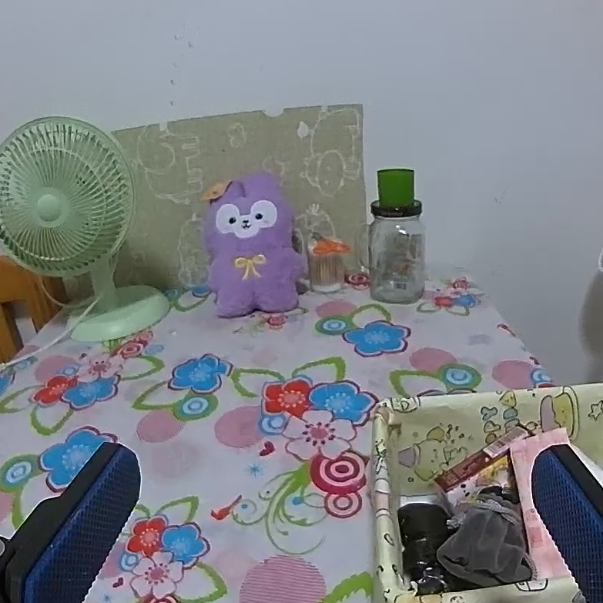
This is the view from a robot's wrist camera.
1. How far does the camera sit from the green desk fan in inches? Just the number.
19.8
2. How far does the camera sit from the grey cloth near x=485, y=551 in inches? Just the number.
8.9
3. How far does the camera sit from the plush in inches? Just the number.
26.0
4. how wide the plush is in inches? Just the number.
5.0
